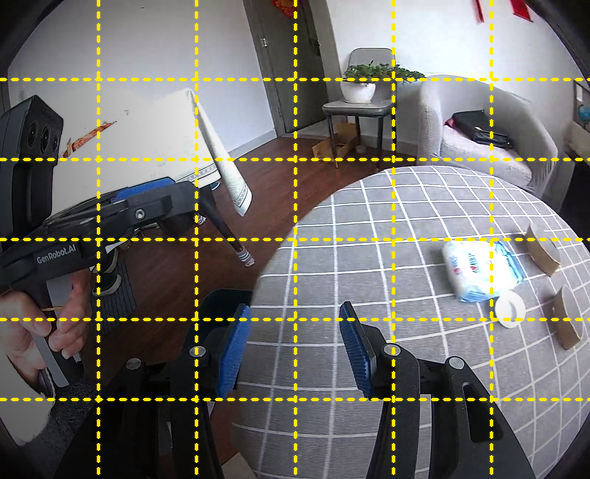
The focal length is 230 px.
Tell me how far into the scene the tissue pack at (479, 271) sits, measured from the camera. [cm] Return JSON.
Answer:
{"answer_cm": 13.7}
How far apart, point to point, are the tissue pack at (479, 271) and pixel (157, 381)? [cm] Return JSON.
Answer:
{"answer_cm": 21.6}
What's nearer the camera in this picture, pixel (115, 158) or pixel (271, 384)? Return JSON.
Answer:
{"answer": "pixel (271, 384)"}
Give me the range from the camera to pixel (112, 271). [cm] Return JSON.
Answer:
{"answer_cm": 113.4}
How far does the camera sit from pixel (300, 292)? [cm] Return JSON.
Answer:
{"answer_cm": 18.3}
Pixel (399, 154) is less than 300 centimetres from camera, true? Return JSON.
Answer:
{"answer": true}
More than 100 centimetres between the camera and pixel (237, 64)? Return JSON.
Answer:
{"answer": true}
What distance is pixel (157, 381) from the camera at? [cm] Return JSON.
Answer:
{"answer_cm": 6.0}
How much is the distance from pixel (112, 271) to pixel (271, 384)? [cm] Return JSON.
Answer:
{"answer_cm": 155.3}
